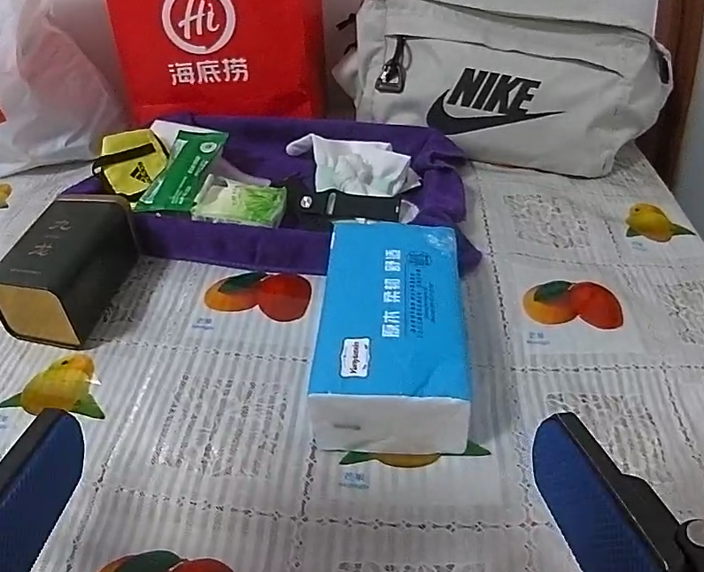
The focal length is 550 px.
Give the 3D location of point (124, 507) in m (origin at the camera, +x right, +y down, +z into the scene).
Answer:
(-0.129, 0.131, 0.279)

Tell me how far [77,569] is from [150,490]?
67 millimetres

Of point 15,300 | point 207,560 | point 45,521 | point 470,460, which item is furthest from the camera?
point 15,300

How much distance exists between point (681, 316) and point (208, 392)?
0.368 meters

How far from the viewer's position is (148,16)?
52.2 cm

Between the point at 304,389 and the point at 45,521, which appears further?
the point at 304,389

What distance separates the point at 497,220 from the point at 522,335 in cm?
14.3

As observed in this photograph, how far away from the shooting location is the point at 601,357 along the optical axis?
0.361m

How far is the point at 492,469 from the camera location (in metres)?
0.299

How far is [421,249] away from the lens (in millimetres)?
362

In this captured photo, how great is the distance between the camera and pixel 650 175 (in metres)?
0.562

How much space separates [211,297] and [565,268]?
291 millimetres

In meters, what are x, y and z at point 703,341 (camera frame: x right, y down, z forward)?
(0.279, 0.047, 0.366)

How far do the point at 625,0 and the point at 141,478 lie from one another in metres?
0.780

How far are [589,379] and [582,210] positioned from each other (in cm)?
21.4

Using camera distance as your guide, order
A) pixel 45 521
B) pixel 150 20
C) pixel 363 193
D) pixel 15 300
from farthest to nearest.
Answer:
pixel 150 20
pixel 363 193
pixel 15 300
pixel 45 521

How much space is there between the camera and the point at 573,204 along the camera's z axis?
51.0cm

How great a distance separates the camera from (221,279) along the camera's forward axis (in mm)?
434

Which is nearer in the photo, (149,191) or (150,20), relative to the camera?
(149,191)

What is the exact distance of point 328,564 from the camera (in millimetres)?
258

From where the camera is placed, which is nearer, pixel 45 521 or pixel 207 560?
pixel 45 521

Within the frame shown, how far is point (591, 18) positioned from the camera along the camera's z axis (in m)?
0.491

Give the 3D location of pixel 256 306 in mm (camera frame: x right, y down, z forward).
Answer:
(-73, 16, 411)
